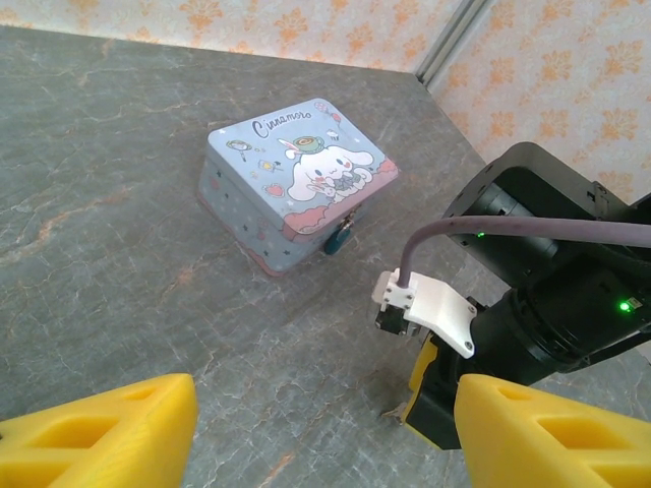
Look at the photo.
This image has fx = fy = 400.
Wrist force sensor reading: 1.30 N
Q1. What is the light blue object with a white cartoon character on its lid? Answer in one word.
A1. Box

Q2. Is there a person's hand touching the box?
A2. No, there isn't.

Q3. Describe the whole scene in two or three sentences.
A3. A pale blue and pink box with a white cartoon character on its lid sits on a grey, marbled surface. A black robot arm with small green lights and a white bracket reaches in from the right, and yellow gripper fingers show at the bottom corners. Behind are walls covered in cream paper with an orange floral pattern.

Q4. whether the point at [175, 18] is farther from the viewer than the tin near [290, 173]
A4. Yes

Q5. Measure how far the point near [341, 239] and the point at [212, 126] are from each other. Use inches. No need to be exact.
A5. About 8in apart.

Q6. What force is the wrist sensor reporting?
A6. The wrist sensor is reporting a force of 1.30 N.

